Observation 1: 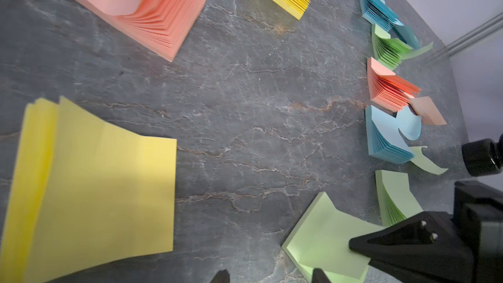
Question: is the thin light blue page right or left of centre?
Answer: right

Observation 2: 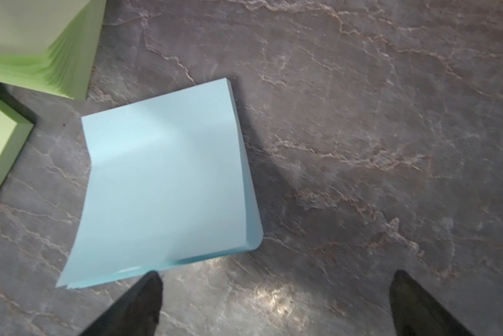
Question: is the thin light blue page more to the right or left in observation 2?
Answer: left

